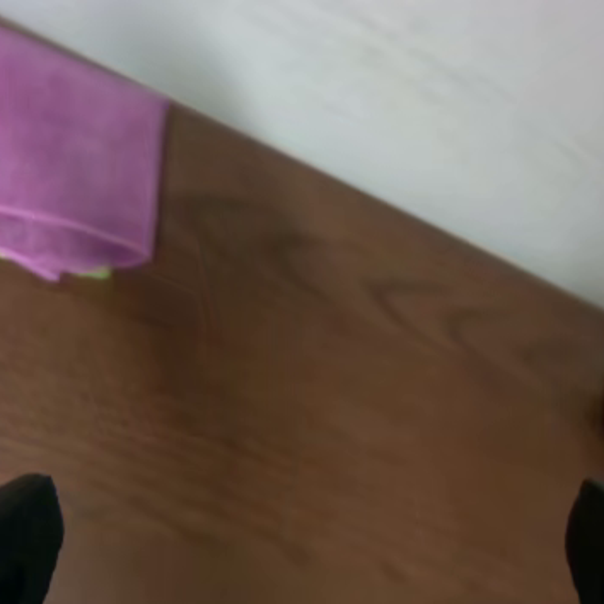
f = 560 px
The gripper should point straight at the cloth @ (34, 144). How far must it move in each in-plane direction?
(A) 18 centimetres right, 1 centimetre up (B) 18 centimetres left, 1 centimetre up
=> (B) 18 centimetres left, 1 centimetre up
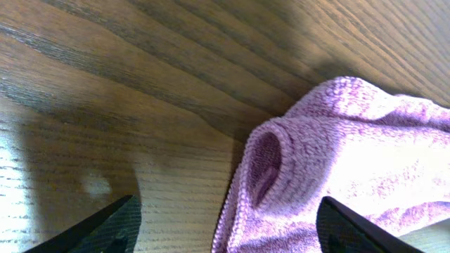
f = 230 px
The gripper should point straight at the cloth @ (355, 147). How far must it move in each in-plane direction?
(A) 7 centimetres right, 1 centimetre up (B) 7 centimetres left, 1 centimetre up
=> (A) 7 centimetres right, 1 centimetre up
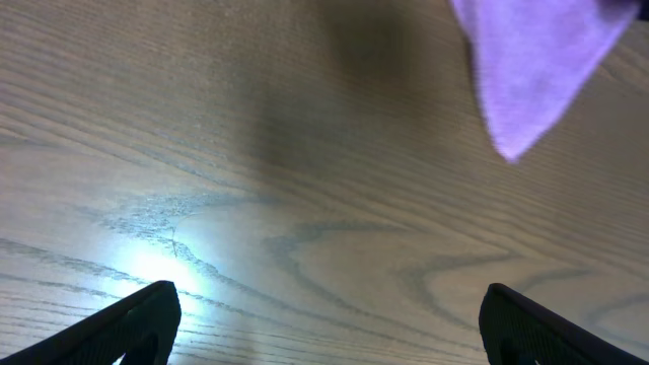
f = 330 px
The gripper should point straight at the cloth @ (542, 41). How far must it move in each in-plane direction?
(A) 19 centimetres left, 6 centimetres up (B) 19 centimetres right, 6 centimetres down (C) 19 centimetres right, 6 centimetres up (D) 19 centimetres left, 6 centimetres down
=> (C) 19 centimetres right, 6 centimetres up
